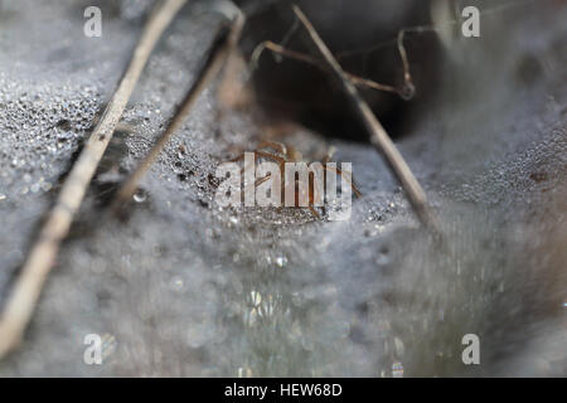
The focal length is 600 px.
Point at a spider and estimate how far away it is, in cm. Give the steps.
Pixel: (296, 158)
Endpoints: (243, 153), (359, 197)
Span in pixels = sqrt((359 - 243)**2 + (197 - 153)**2) = 124 px
Real span ~ 2.1 cm
Depth = focal length * real span / span in pixels = 600 * 2.1 / 124 = 10.2 cm
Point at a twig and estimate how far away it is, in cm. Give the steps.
Pixel: (376, 131)
Endpoints: (295, 5), (436, 229)
Span in pixels = sqrt((436 - 295)**2 + (229 - 5)**2) = 265 px
Real span ~ 4.1 cm
Depth = focal length * real span / span in pixels = 600 * 4.1 / 265 = 9.3 cm
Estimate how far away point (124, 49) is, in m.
0.10
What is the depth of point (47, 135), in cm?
9.0
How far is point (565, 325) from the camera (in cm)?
8.2
